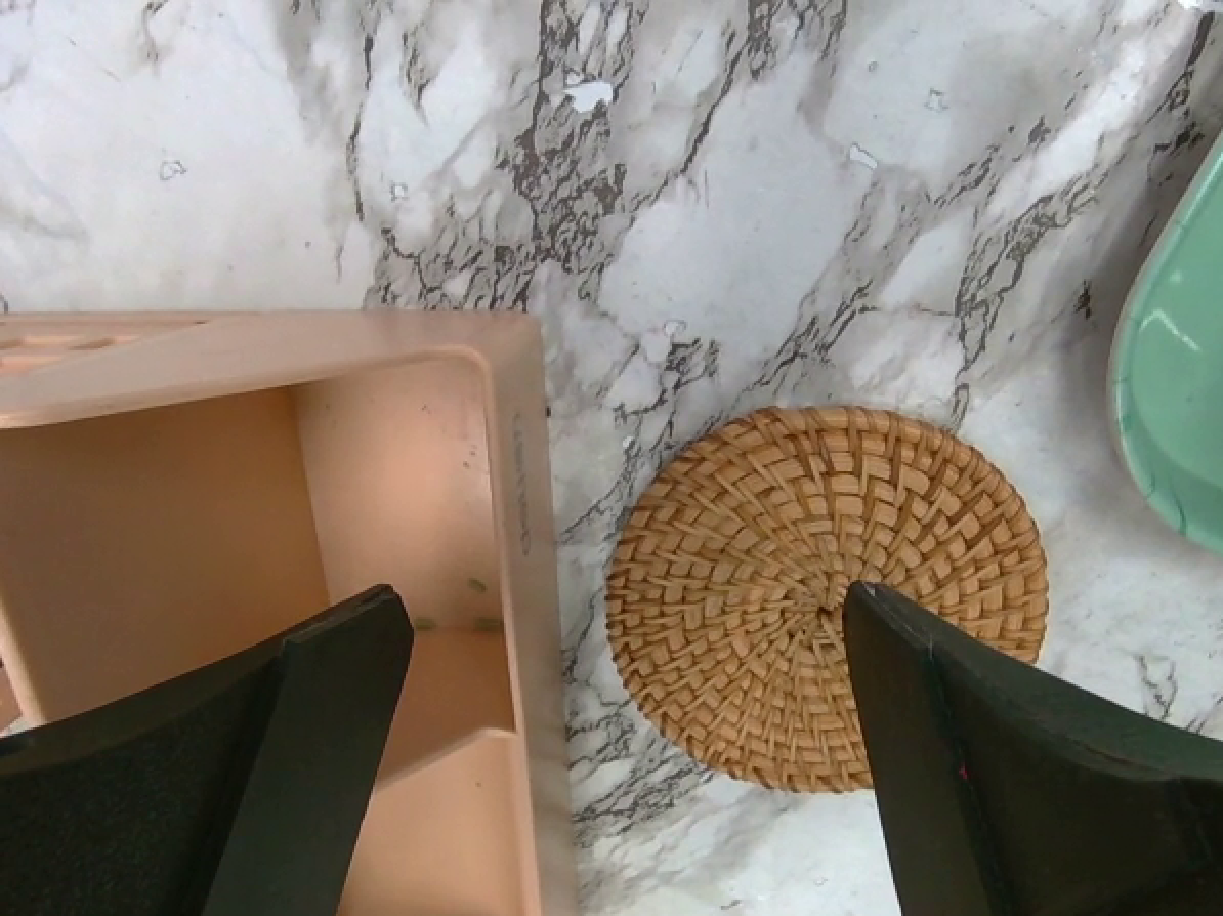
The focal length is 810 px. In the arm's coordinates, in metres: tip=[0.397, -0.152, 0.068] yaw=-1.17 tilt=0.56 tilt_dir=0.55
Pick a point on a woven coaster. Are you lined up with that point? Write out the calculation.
Woven coaster: pixel (785, 507)
Where the gripper would land: (649, 521)
Offset right in the image: about 0.032 m
Offset up in the image: about 0.004 m
Image right, in the arm's axes = (cos(yaw), sin(yaw)) = (cos(-1.17), sin(-1.17)) = (0.390, -0.921)
Image up, in the arm's axes = (-sin(yaw), cos(yaw)) = (0.921, 0.390)
Move = offset right * image right + offset up * image up = 0.032 * (0.390, -0.921) + 0.004 * (0.921, 0.390) = (0.016, -0.028) m
New position = tip + move = (0.397, -0.152) + (0.016, -0.028) = (0.413, -0.180) m
Distance to move = sqrt(0.016^2 + (-0.028)^2) = 0.032 m
Lined up (within 0.02 m)? 0.032 >= 0.02, so no
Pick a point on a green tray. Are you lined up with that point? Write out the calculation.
Green tray: pixel (1213, 339)
Where the gripper would land: (649, 521)
Offset right in the image: about 0.120 m
Offset up in the image: about 0.044 m
Image right, in the arm's axes = (cos(yaw), sin(yaw)) = (cos(-1.17), sin(-1.17)) = (0.390, -0.921)
Image up, in the arm's axes = (-sin(yaw), cos(yaw)) = (0.921, 0.390)
Move = offset right * image right + offset up * image up = 0.120 * (0.390, -0.921) + 0.044 * (0.921, 0.390) = (0.087, -0.093) m
New position = tip + move = (0.397, -0.152) + (0.087, -0.093) = (0.484, -0.245) m
Distance to move = sqrt(0.087^2 + (-0.093)^2) = 0.127 m
Lined up (within 0.02 m)? 0.127 >= 0.02, so no
